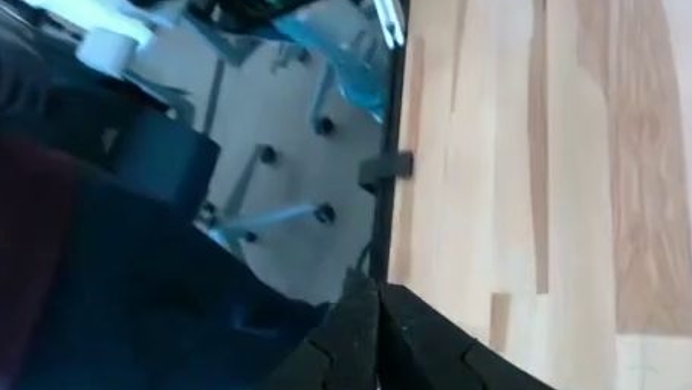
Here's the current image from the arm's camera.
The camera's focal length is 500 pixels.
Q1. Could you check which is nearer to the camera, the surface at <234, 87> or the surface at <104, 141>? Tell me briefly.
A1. That's the surface at <104, 141>.

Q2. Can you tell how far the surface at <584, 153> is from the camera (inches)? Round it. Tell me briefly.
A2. Its depth is about 15in.

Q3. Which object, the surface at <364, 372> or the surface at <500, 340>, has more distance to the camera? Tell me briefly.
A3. The farther one is the surface at <500, 340>.

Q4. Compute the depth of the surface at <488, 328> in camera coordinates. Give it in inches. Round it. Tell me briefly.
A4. About 15in.

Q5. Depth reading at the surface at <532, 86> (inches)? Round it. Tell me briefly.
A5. The camera is 17in from the surface at <532, 86>.

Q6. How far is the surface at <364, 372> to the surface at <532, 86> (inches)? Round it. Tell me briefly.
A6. approx 17in

